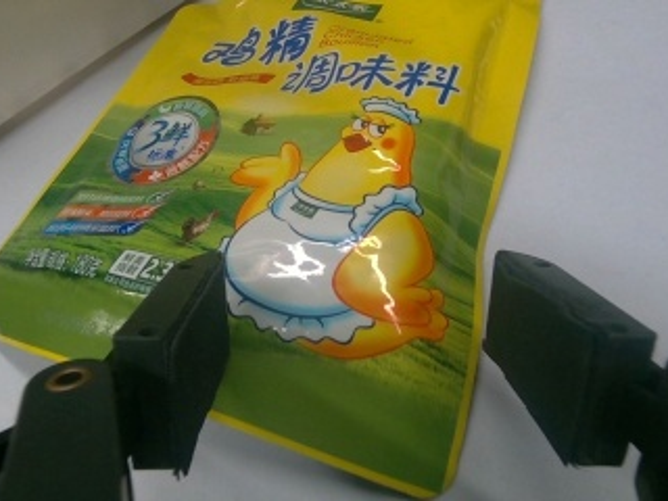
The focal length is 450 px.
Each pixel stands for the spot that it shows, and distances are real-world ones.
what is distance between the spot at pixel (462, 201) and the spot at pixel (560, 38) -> 9.3 cm
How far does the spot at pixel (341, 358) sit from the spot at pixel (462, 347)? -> 3.0 cm
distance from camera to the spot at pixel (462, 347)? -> 10.9 cm
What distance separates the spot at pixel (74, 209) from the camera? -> 13.7 cm
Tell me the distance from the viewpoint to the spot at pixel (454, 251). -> 11.9 cm
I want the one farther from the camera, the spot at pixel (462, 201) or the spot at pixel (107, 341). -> the spot at pixel (462, 201)
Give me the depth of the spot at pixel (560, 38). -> 17.1 cm
